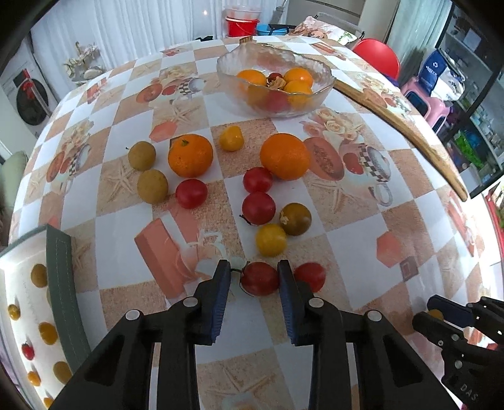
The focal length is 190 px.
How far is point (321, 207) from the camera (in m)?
0.15
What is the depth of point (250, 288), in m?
0.11
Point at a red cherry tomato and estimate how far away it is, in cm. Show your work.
Pixel: (260, 278)
Endpoints: (259, 261), (259, 296)
Size in pixels = 296 − 261 = 35 px
Actual size ≈ 2.1 cm
Depth = focal length × actual size ÷ size in pixels = 190 × 2.1 ÷ 35 = 11.4 cm
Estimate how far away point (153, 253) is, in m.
0.13
